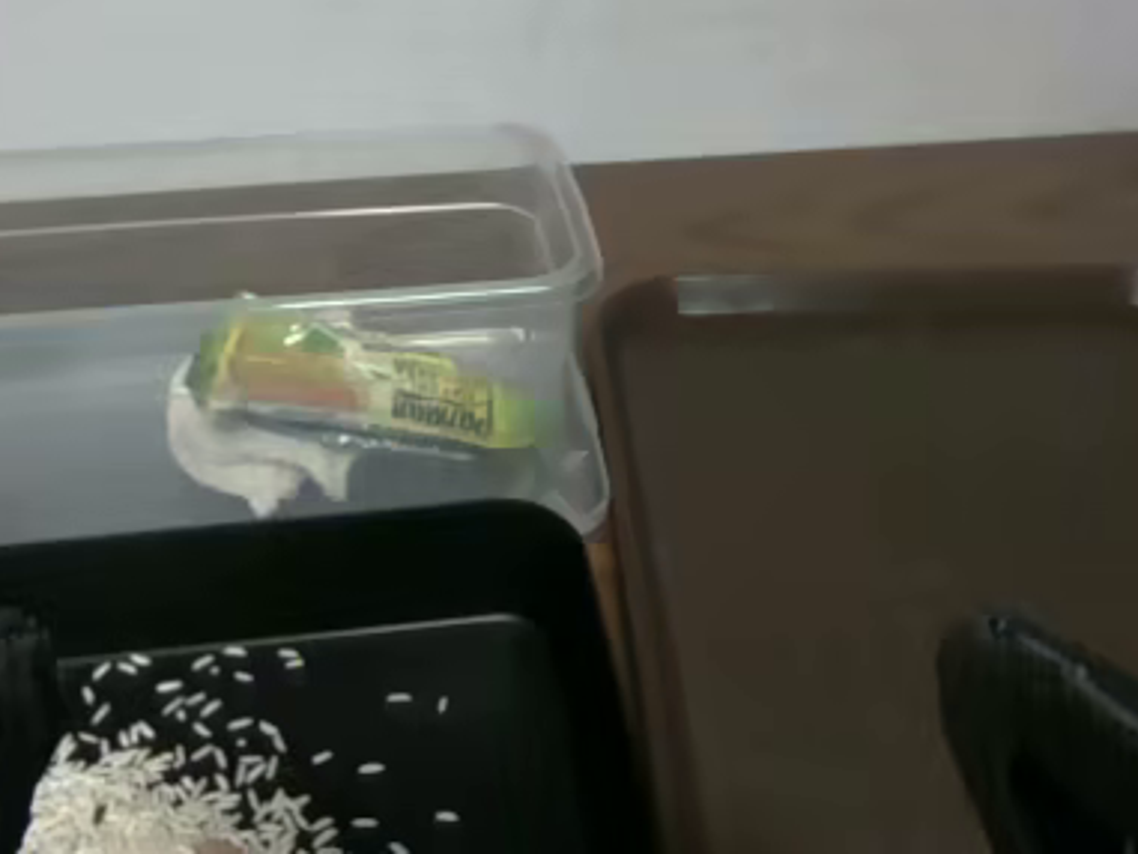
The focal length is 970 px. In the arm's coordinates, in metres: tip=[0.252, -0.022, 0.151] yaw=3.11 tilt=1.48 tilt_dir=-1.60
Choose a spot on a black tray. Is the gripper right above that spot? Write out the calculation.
Black tray: pixel (431, 604)
Going straight down, the gripper lands: below the image
Error right in the image ≈ -0.021 m
Error up in the image ≈ 0.153 m
Image right, in the arm's axes = (cos(yaw), sin(yaw)) = (cos(3.11), sin(3.11)) = (-1.000, 0.032)
Image up, in the arm's axes = (-sin(yaw), cos(yaw)) = (-0.032, -1.000)
Move = error right · image right + error up · image up = -0.021 · (-1.000, 0.032) + 0.153 · (-0.032, -1.000) = (0.016, -0.154) m
New position = tip + move = (0.252, -0.022) + (0.016, -0.154) = (0.268, -0.176) m
Length of the move = √(0.016² + (-0.154)²) = 0.155 m
Lined up (within 0.02 m)? 0.155 ≥ 0.02, so no
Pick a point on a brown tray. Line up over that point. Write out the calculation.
Brown tray: pixel (1061, 446)
Going straight down, the gripper lands: below the image
Error right in the image ≈ 0.217 m
Error up in the image ≈ 0.229 m
Image right, in the arm's axes = (cos(yaw), sin(yaw)) = (cos(3.11), sin(3.11)) = (-1.000, 0.032)
Image up, in the arm's axes = (-sin(yaw), cos(yaw)) = (-0.032, -1.000)
Move = error right · image right + error up · image up = 0.217 · (-1.000, 0.032) + 0.229 · (-0.032, -1.000) = (-0.224, -0.222) m
New position = tip + move = (0.252, -0.022) + (-0.224, -0.222) = (0.028, -0.244) m
Length of the move = √((-0.224)² + (-0.222)²) = 0.315 m
Lined up before the move (within 0.02 m)? 0.315 ≥ 0.02, so no
